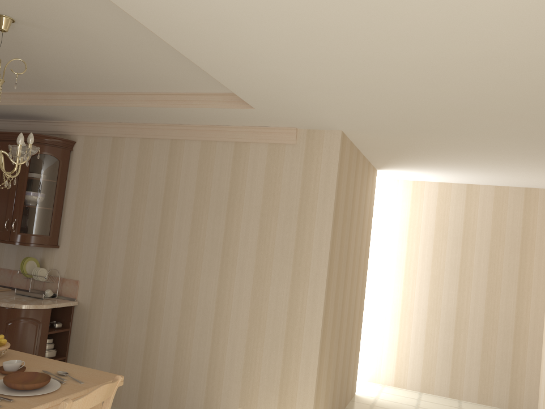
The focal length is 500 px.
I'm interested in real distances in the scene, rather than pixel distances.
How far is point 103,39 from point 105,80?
0.87 metres

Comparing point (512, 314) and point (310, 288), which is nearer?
point (310, 288)

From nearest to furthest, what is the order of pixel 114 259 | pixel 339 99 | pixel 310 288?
pixel 339 99 < pixel 310 288 < pixel 114 259

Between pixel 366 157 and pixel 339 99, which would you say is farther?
pixel 366 157

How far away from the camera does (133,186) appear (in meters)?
4.54

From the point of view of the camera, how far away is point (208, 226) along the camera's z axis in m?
4.24

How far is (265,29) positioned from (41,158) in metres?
3.23

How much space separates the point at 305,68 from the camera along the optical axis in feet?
8.64

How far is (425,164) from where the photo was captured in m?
4.99

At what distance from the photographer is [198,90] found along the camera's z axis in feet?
12.0

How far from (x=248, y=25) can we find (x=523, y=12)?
1071 mm

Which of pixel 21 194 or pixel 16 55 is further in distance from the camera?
pixel 21 194

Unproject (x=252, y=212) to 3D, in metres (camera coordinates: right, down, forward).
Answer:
(-0.16, 0.06, 4.11)

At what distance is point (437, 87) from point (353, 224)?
2149 mm

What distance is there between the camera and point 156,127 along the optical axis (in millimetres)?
4492

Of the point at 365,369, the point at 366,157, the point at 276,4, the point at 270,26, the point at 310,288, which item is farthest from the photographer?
the point at 365,369

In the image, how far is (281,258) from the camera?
13.1 feet

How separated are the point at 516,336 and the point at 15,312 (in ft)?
16.7

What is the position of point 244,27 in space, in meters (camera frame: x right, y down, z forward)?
(-0.12, -0.77, 2.20)

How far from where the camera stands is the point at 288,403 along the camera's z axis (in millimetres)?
3851

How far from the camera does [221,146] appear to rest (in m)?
4.28

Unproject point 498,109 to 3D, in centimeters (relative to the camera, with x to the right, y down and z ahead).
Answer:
(133, -56, 294)

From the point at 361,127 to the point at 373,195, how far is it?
1935 mm
